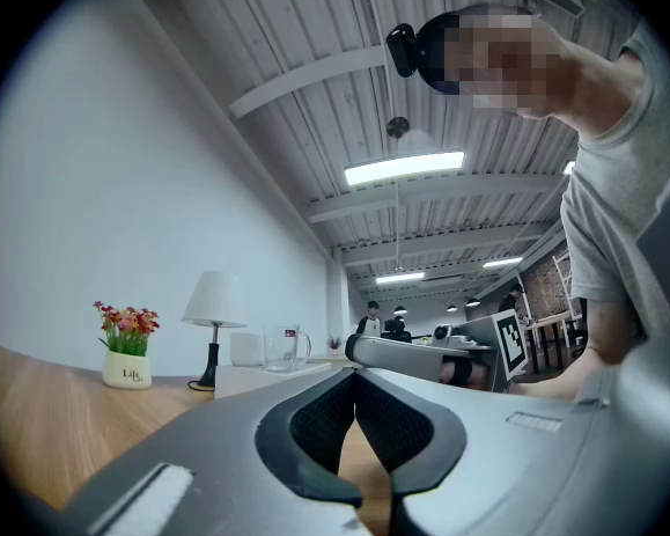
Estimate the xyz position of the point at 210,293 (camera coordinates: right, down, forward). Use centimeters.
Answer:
(-38.7, 7.6, 47.7)

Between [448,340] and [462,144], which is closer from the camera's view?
[448,340]

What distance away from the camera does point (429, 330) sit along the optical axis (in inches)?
130.57

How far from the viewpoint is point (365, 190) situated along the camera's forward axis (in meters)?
1.942

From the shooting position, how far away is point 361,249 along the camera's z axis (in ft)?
9.706

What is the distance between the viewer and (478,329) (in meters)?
0.151

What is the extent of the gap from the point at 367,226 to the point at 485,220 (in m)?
1.975

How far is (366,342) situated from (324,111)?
177.9 cm

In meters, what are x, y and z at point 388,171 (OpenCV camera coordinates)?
(0.444, -0.822, 1.344)

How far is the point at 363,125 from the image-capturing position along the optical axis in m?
1.325

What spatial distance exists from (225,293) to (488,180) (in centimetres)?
262.3

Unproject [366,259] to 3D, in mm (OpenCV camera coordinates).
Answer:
(520, -137, 2873)

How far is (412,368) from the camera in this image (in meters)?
0.128

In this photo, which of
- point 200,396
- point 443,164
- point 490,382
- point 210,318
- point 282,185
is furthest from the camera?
point 282,185

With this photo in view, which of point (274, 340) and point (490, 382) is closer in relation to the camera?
point (490, 382)

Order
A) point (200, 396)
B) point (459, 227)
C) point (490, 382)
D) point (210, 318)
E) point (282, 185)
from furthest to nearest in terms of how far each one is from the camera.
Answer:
point (459, 227), point (282, 185), point (210, 318), point (200, 396), point (490, 382)

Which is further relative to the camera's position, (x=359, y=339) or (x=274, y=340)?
(x=274, y=340)

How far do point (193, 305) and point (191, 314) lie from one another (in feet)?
0.097

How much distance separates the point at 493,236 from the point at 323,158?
114.30 inches

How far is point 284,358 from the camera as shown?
12.66 inches

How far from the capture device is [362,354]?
13.9 centimetres

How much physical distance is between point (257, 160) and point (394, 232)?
209.4cm

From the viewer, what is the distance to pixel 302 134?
140.4 centimetres
